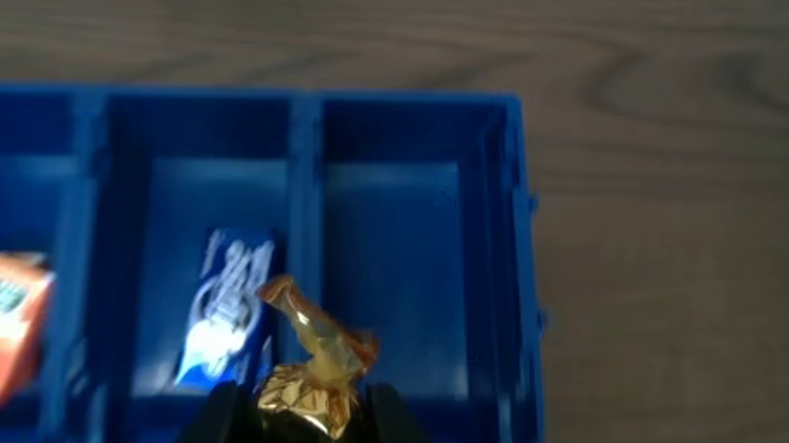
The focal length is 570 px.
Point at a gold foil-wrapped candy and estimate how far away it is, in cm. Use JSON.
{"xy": [305, 414], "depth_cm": 8.3}
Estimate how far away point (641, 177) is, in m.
0.344
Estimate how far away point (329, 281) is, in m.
0.316
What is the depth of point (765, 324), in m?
0.323
